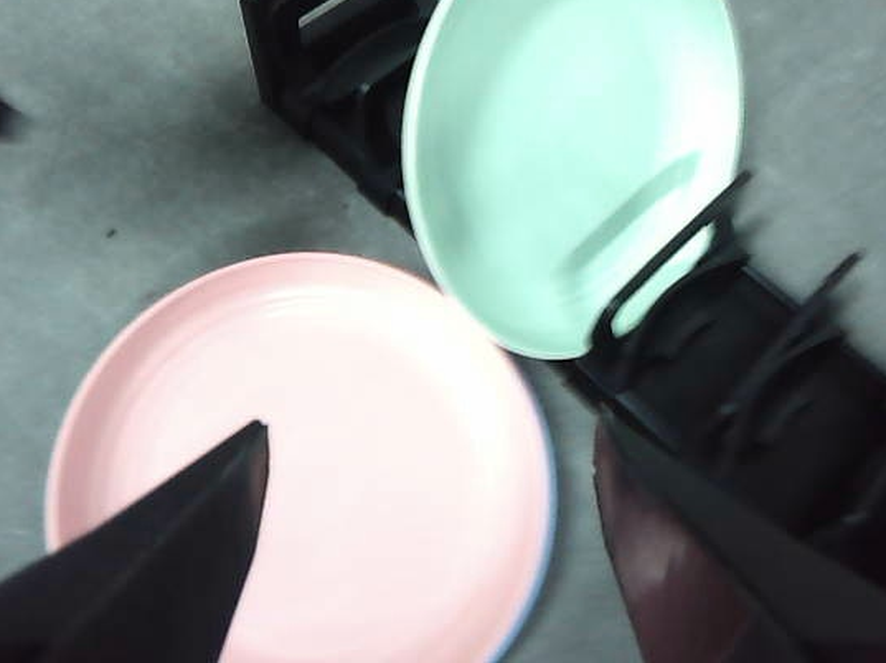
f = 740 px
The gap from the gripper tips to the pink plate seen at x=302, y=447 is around 23 cm.
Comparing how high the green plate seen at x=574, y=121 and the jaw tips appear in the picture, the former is higher.
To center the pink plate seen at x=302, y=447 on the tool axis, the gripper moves 6 cm to the left and 13 cm down.
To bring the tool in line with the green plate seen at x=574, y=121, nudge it right.
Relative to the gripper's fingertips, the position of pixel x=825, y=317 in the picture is higher.
